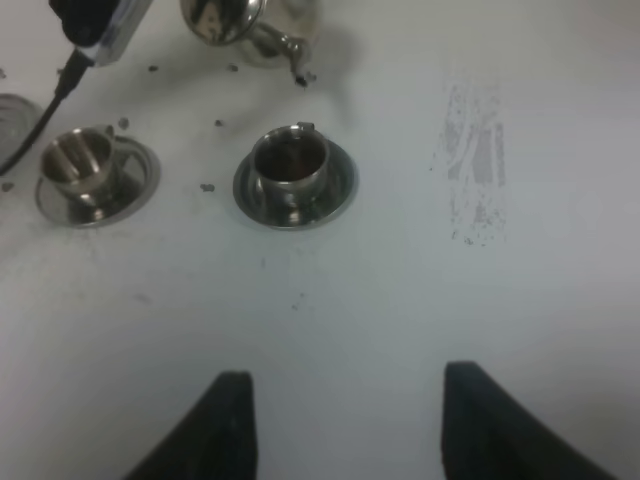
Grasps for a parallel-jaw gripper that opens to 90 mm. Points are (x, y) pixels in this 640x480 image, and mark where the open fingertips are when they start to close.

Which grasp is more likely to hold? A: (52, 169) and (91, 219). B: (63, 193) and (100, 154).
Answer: A

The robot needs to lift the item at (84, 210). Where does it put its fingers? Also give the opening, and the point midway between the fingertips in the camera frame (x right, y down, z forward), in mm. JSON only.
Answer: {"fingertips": [[42, 214], [118, 136]], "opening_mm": 89, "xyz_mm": [-193, -40, 409]}

